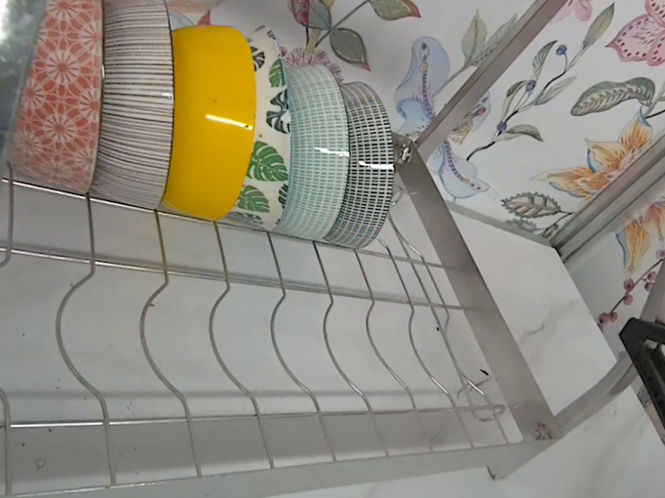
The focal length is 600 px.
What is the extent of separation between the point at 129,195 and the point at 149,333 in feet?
0.258

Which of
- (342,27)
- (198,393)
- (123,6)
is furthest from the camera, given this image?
(342,27)

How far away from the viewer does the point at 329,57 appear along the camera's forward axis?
562 mm

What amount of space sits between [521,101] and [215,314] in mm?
444

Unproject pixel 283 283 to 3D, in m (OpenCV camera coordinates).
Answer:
(-0.033, 0.022, 0.422)

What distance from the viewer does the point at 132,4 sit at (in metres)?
0.303

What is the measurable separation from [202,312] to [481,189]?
0.466m

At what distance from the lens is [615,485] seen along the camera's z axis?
1.729 feet

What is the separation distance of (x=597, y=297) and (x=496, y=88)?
0.333 meters

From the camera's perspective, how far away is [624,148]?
2.434ft

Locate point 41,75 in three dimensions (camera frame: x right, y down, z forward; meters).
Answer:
(-0.124, -0.071, 0.267)

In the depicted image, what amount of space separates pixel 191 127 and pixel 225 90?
0.084ft

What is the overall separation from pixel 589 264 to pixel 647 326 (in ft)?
1.660

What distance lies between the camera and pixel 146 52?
0.290 m

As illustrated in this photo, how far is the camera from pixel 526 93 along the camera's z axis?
65.1cm

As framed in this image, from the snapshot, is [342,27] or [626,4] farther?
[626,4]

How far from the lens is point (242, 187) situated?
12.92 inches

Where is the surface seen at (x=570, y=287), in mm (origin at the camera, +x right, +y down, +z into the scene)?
(299, 44, 735)

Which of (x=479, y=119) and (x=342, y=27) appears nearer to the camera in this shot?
(x=342, y=27)

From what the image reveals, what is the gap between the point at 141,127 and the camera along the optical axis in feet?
0.957

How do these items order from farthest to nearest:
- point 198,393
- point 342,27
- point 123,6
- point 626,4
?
1. point 626,4
2. point 342,27
3. point 198,393
4. point 123,6

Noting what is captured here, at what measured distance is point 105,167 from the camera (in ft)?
0.986
